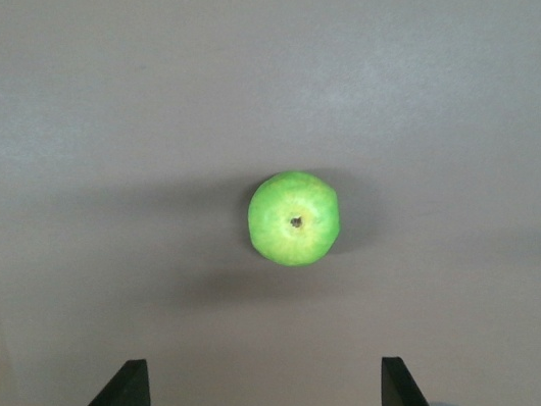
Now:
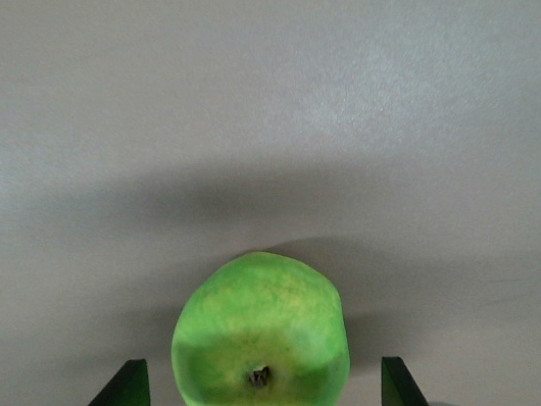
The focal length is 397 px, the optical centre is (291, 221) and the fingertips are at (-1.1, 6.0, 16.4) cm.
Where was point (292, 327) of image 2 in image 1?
[314, 198]
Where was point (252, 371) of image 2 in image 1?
[293, 218]
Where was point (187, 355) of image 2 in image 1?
[260, 209]
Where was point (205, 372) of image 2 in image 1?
[270, 217]
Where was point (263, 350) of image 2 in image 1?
[300, 207]
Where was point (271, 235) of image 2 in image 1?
[300, 162]
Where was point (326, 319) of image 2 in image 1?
[330, 198]
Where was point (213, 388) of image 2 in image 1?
[273, 224]
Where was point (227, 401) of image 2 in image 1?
[279, 232]
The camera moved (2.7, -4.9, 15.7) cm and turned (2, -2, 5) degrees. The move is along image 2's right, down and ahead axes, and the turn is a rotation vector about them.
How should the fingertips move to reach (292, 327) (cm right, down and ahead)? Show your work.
In image 1: (314, 198)
Lens distortion: small
Without the rotation = (314, 198) rotated by (-2, 2, -5) degrees = (326, 209)
Parallax in y = 209 - 327 = -118 px
Pixels from centre = 209 - 221 = -12 px
Depth = (focal length * move down - pixels from centre * move ahead) / parallax = (397 * (-4.9) - (-12) * 15.7) / (-118) = (-1945.3 - (-188.4)) / (-118) = -1756.9 / (-118) = 14.9 cm
Right of the camera = (x - centre x) * depth / focal length = (292 - 291) * 14.9 / 397 = 0.0 cm
Down from the camera = (y - centre y) * depth / focal length = (327 - 221) * 14.9 / 397 = 4.0 cm
Offset = (right, down, depth) - fingertips = (0.0, 4.0, 14.9) - (-1.1, 6.0, 16.4) = (1.1, -2.0, -1.5) cm
Is that point where the fingertips would close? no
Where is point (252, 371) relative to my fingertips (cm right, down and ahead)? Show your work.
In image 1: (293, 218)
Lens distortion: small
Without the rotation = (293, 218) rotated by (-2, 2, -5) degrees = (307, 231)
Parallax in y = 231 - 371 = -140 px
Pixels from centre = 231 - 221 = 10 px
Depth = (focal length * move down - pixels from centre * move ahead) / parallax = (397 * (-4.9) - 10 * 15.7) / (-140) = (-1945.3 - 157) / (-140) = -2102.3 / (-140) = 15.0 cm
Right of the camera = (x - centre x) * depth / focal length = (252 - 291) * 15.0 / 397 = -1.5 cm
Down from the camera = (y - centre y) * depth / focal length = (371 - 221) * 15.0 / 397 = 5.7 cm
Offset = (right, down, depth) - fingertips = (-1.5, 5.7, 15.0) - (-1.1, 6.0, 16.4) = (-0.4, -0.3, -1.4) cm
Is that point where the fingertips would close? yes
